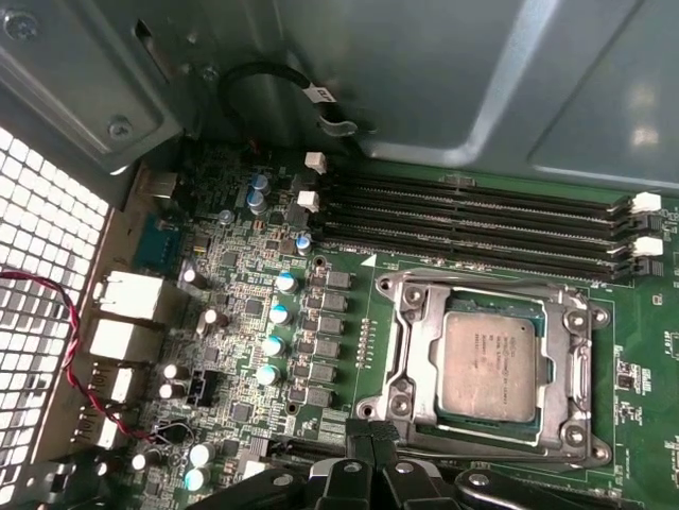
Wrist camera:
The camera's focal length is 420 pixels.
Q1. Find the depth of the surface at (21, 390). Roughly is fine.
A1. Its depth is about 14 cm.

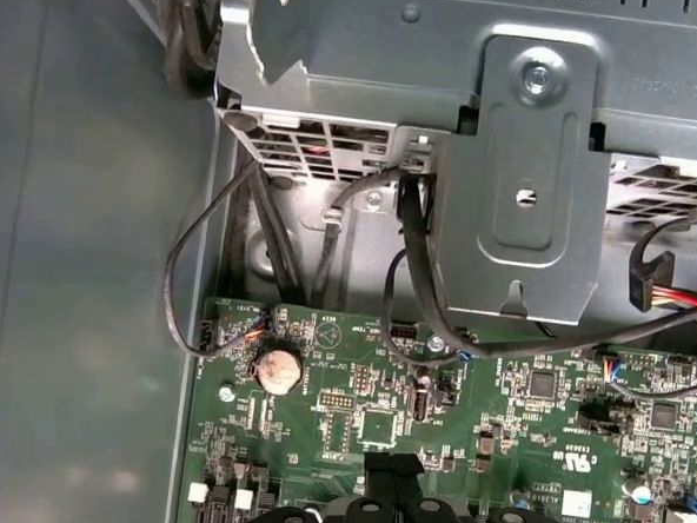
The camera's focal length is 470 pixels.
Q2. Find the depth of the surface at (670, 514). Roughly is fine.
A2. Its depth is about 20 cm.

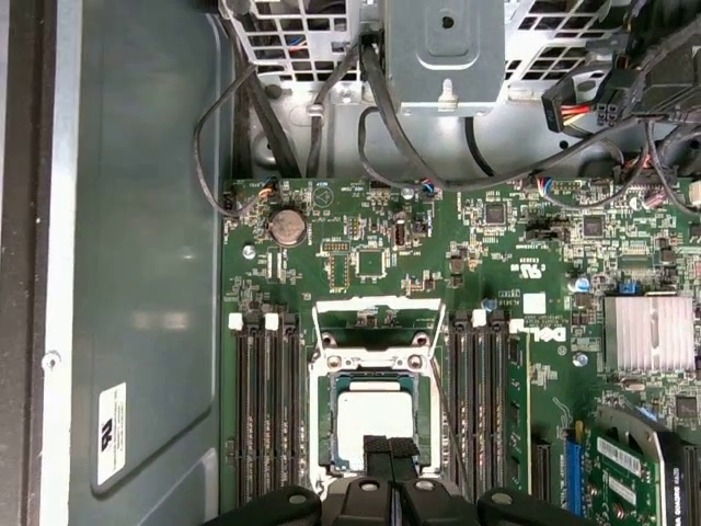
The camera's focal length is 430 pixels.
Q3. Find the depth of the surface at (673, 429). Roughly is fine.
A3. Its depth is about 25 cm.

